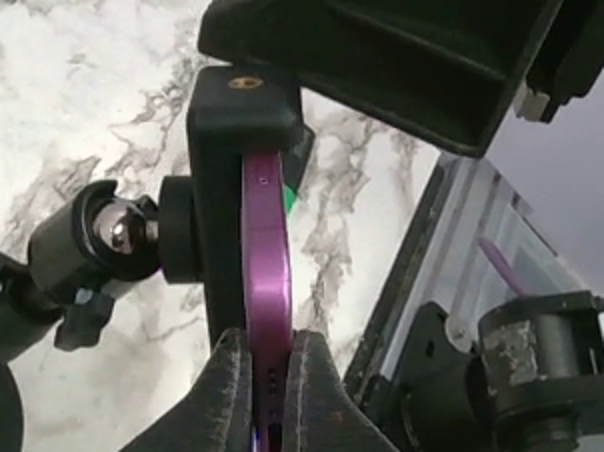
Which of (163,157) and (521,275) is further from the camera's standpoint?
(521,275)

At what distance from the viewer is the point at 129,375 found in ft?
1.332

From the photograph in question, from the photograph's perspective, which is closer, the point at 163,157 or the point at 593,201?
the point at 163,157

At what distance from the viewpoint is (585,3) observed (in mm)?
191

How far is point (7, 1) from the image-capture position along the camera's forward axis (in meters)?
0.461

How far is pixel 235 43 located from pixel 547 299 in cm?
30.0

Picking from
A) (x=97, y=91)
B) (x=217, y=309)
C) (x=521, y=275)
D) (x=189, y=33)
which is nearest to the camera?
(x=217, y=309)

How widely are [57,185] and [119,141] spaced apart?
2.25 inches

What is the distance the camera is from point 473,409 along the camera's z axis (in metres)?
0.476

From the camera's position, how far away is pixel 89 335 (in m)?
0.223

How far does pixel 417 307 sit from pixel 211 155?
0.447 metres

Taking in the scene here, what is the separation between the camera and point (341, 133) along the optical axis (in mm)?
629

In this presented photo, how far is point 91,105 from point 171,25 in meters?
0.109

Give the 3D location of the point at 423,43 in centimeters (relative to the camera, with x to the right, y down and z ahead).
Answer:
(3.0, -4.6, 19.7)

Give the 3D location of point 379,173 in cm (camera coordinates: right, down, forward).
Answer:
(6.3, -4.3, 64.0)

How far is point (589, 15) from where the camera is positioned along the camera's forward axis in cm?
19.0

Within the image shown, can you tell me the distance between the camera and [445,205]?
0.686 meters

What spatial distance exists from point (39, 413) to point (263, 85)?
0.815ft

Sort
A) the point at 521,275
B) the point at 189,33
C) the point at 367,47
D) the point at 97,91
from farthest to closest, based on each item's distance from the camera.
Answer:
the point at 521,275, the point at 189,33, the point at 97,91, the point at 367,47

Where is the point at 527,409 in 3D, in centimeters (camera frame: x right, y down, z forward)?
(12.2, 9.9, 41.9)

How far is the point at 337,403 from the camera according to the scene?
0.342 feet

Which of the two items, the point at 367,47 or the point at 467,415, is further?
the point at 467,415

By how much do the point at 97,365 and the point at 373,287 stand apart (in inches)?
9.27
